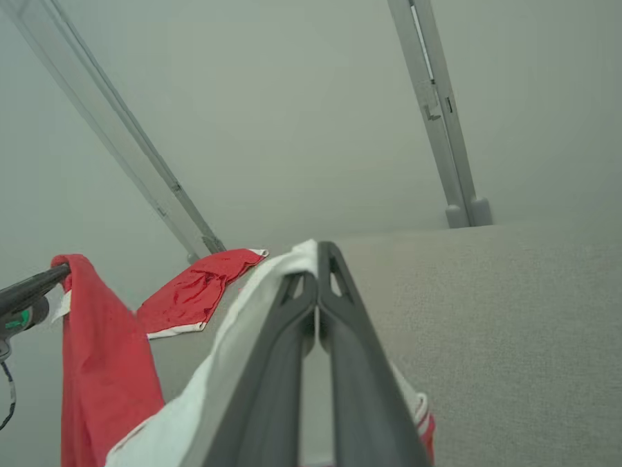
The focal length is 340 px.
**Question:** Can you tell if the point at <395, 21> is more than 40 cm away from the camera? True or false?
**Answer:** true

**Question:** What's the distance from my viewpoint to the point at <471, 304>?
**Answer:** 39.4 cm

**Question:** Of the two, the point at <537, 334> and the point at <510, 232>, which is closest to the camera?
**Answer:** the point at <537, 334>

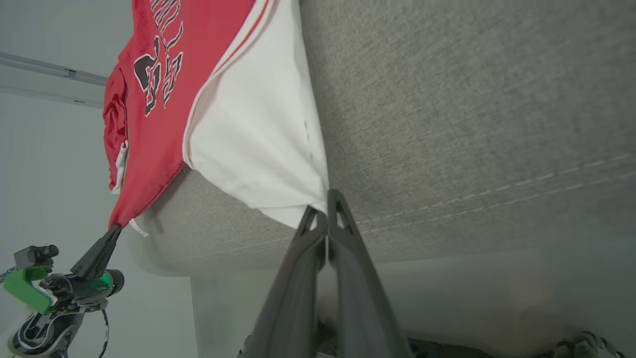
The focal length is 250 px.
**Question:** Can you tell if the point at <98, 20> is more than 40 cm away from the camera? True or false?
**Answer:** true

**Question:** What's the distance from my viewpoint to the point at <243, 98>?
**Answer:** 14.8 cm

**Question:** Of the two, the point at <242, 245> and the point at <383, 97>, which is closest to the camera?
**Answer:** the point at <383, 97>

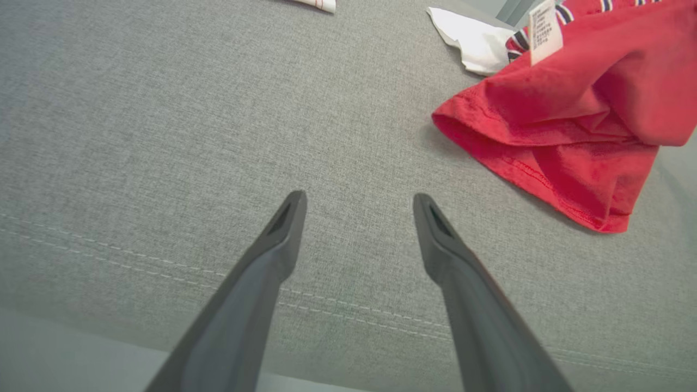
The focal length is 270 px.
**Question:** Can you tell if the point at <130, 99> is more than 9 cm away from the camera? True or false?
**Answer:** true

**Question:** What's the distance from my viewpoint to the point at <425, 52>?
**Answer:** 23.7 cm

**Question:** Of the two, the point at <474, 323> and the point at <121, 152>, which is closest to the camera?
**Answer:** the point at <474, 323>

